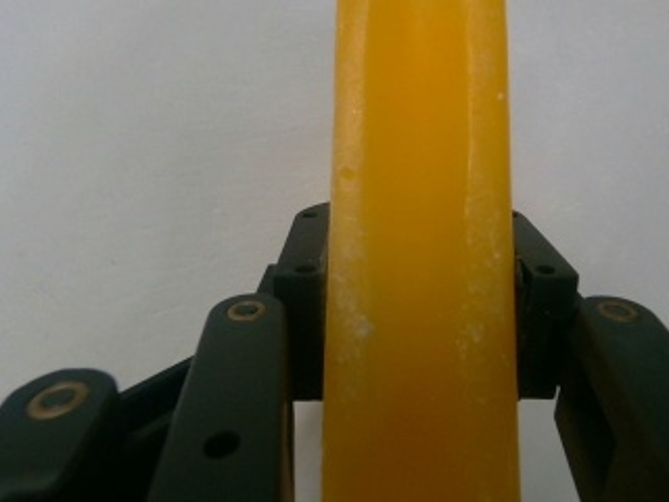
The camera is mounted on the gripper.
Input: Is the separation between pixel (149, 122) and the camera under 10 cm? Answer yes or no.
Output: No.
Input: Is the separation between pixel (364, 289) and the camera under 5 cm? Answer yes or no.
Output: No.
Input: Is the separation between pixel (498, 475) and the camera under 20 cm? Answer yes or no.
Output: Yes.
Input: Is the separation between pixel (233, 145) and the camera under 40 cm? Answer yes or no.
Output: Yes.
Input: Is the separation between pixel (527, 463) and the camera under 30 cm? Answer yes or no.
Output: Yes.
